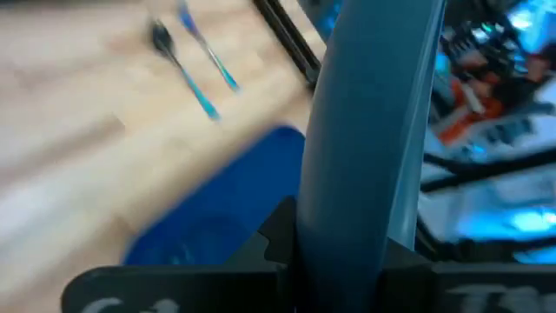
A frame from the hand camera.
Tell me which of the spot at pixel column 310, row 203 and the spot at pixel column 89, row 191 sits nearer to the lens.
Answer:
The spot at pixel column 310, row 203.
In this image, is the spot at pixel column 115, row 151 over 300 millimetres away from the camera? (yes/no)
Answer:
Yes.
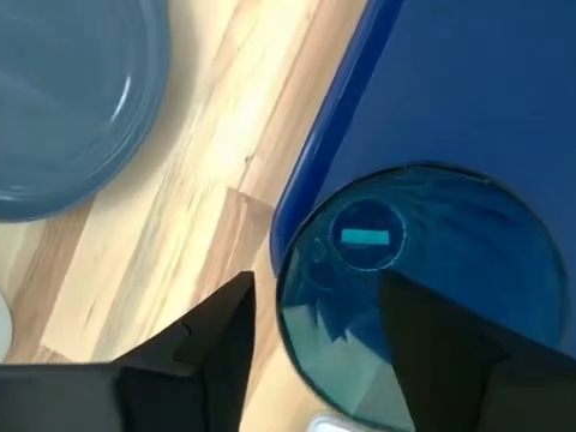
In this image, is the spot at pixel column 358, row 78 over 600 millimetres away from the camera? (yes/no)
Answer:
No.
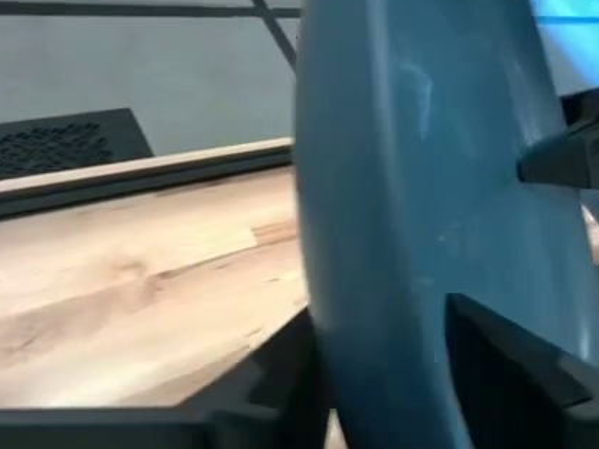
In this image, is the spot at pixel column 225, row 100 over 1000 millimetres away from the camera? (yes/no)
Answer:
Yes.
